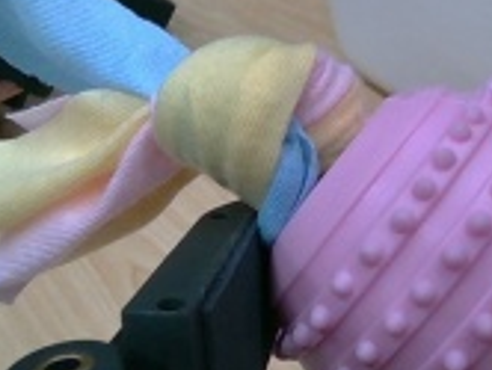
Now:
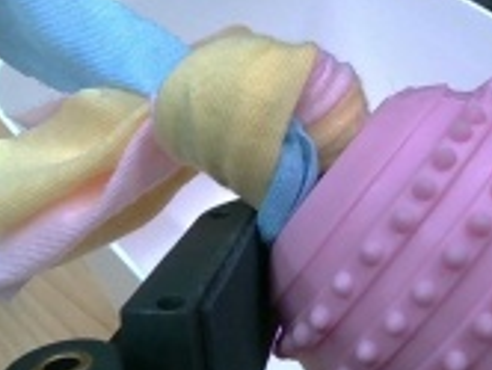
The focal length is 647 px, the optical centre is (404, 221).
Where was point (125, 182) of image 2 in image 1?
moved
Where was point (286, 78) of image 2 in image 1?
moved
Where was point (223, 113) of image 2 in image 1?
moved
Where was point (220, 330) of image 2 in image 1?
on the gripper
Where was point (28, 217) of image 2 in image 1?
moved
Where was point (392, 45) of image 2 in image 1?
out of view
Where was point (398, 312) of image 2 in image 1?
moved
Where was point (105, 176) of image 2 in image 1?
moved
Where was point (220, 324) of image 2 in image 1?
on the gripper
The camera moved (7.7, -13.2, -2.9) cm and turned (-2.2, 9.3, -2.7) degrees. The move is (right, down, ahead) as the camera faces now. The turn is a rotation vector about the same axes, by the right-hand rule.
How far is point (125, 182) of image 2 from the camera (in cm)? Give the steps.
Match in image 1: it moved, so can't triangulate
Depth ~ 9.8 cm
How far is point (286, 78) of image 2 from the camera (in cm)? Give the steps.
Match in image 1: it moved, so can't triangulate
Depth ~ 8.7 cm
